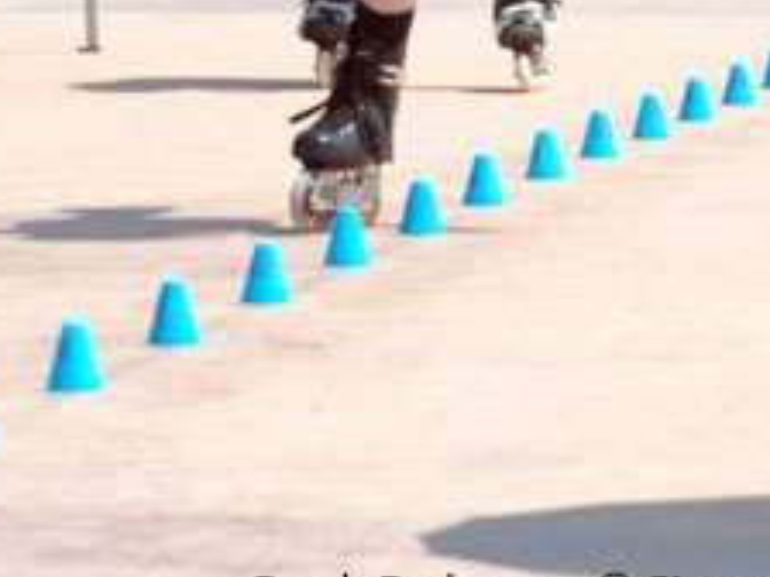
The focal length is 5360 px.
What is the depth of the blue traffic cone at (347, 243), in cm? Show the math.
Opposite edges: (347, 206), (347, 273)
Physical size: about 11.6 cm
Apparent size = 273 - 206 = 67 px
Depth = focal length * physical size / apparent size = 5360 * 11.6 / 67 = 928.0 cm
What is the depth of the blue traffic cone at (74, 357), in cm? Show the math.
Opposite edges: (74, 319), (74, 396)
Physical size: about 11.0 cm
Apparent size = 396 - 319 = 77 px
Depth = focal length * physical size / apparent size = 5360 * 11.0 / 77 = 765.7 cm
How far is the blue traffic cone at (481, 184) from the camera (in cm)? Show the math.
Opposite edges: (483, 152), (483, 209)
Physical size: about 11.0 cm
Apparent size = 209 - 152 = 57 px
Depth = focal length * physical size / apparent size = 5360 * 11.0 / 57 = 1034.4 cm
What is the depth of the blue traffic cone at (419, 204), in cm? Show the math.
Opposite edges: (421, 177), (421, 238)
Physical size: about 11.1 cm
Apparent size = 238 - 177 = 61 px
Depth = focal length * physical size / apparent size = 5360 * 11.1 / 61 = 975.3 cm
